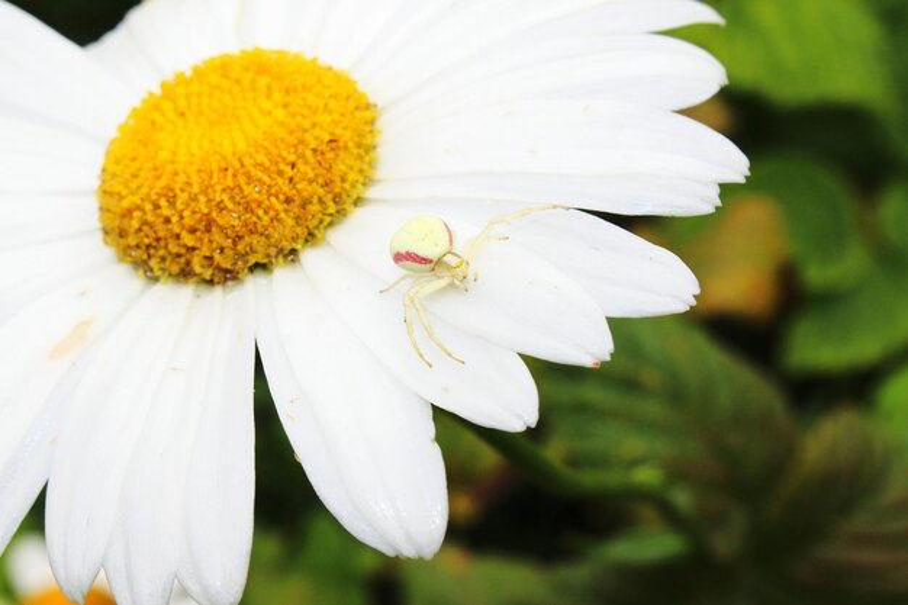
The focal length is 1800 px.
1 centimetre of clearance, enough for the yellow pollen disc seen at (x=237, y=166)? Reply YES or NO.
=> NO.
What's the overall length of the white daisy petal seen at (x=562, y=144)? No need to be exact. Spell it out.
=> Three centimetres.
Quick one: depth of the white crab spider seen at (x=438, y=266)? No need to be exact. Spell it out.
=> Fourteen centimetres.
